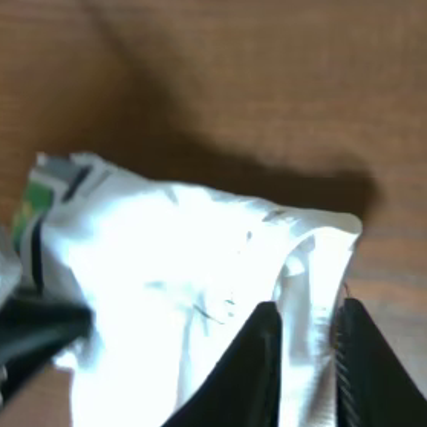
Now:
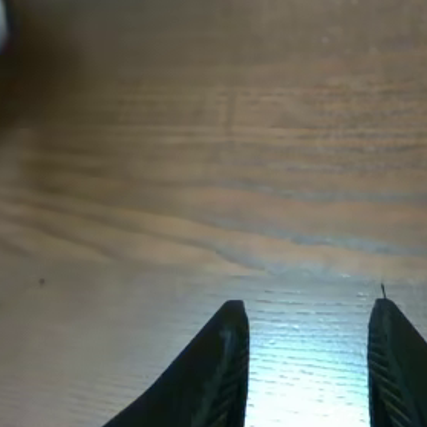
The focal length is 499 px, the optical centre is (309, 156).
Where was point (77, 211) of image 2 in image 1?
hidden
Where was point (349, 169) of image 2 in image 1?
[407, 206]
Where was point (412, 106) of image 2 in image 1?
out of view
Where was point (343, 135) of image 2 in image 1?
[401, 172]
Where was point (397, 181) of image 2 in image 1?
out of view
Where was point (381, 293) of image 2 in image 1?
out of view
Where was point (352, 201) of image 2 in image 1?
[410, 238]
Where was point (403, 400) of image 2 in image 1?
on the gripper
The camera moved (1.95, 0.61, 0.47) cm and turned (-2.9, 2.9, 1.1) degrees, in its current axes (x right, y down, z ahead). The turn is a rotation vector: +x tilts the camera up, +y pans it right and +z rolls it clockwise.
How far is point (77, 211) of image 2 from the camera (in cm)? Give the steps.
In image 1: hidden, so can't triangulate
Estimated depth ~ 33.4 cm
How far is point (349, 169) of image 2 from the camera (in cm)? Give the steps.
In image 1: (407, 206)
Lens distortion: small
Corrected for the turn = (407, 206) rotated by (2.9, -2.9, -1.1) degrees = (381, 179)
Shift in x = 381 - 349 = 32 px
Pixels from centre = 381 - 309 = 72 px
Depth = (focal length * move right - pixels from centre * move ahead) / shift = (499 * 1.95 - 72 * 0.47) / 32 = (973.05 - 33.84) / 32 = 939.21 / 32 = 29.4 cm
